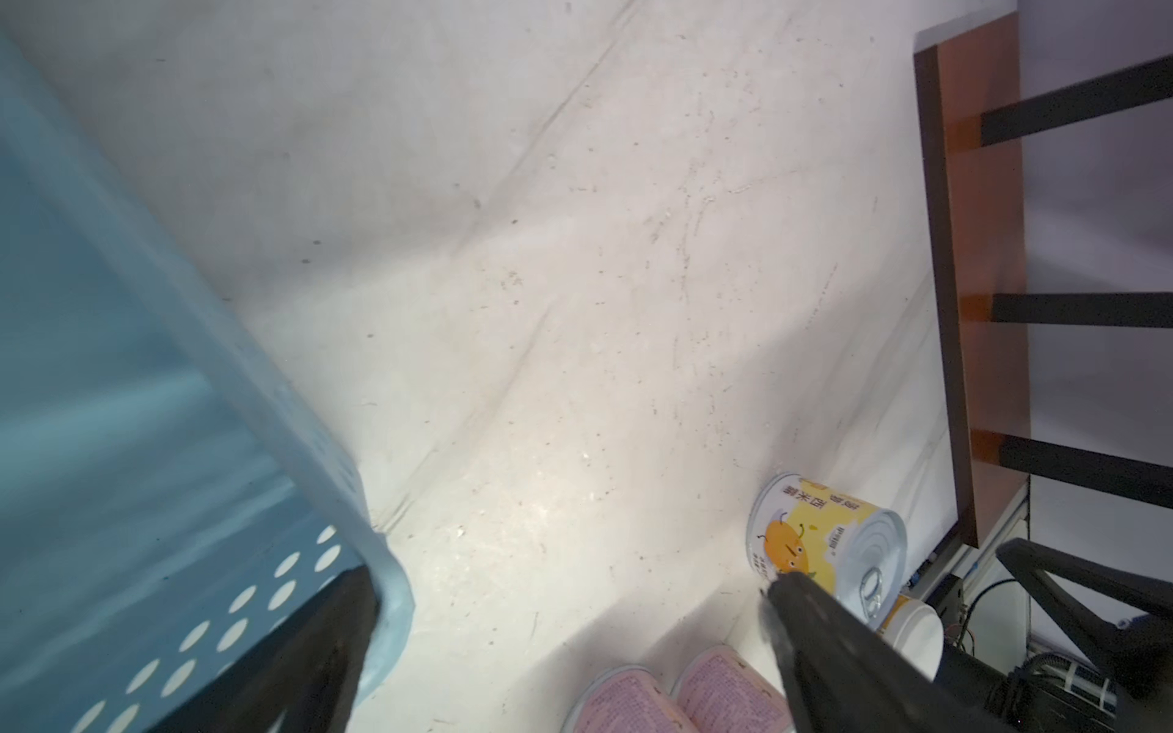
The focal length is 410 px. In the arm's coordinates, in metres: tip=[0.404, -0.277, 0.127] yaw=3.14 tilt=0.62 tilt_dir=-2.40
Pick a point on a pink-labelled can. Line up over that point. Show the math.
Pink-labelled can: at (625, 703)
Spot straight below the gripper: (470, 467)
Error right in the image ≈ 0.078 m
Error up in the image ≈ -0.131 m
Image right, in the arm's axes = (cos(yaw), sin(yaw)) = (cos(3.14), sin(3.14)) = (-1.000, 0.002)
Image up, in the arm's axes = (-sin(yaw), cos(yaw)) = (-0.002, -1.000)
Move = error right * image right + error up * image up = 0.078 * (-1.000, 0.002) + (-0.131) * (-0.002, -1.000) = (-0.078, 0.131) m
Goal = tip + move = (0.404, -0.277) + (-0.078, 0.131) = (0.326, -0.146) m
Distance to move = sqrt((-0.078)^2 + 0.131^2) = 0.152 m
Lined up to begin with (within 0.02 m)? 0.152 >= 0.02, so no
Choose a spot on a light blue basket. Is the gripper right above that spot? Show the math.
Light blue basket: at (185, 512)
Spot straight below the gripper: (470, 467)
Error right in the image ≈ -0.098 m
Error up in the image ≈ -0.001 m
Image right, in the arm's axes = (cos(yaw), sin(yaw)) = (cos(3.14), sin(3.14)) = (-1.000, 0.002)
Image up, in the arm's axes = (-sin(yaw), cos(yaw)) = (-0.002, -1.000)
Move = error right * image right + error up * image up = -0.098 * (-1.000, 0.002) + (-0.001) * (-0.002, -1.000) = (0.098, 0.001) m
Goal = tip + move = (0.404, -0.277) + (0.098, 0.001) = (0.502, -0.276) m
Distance to move = sqrt(0.098^2 + 0.001^2) = 0.098 m
Lined up (within 0.02 m)? 0.098 >= 0.02, so no
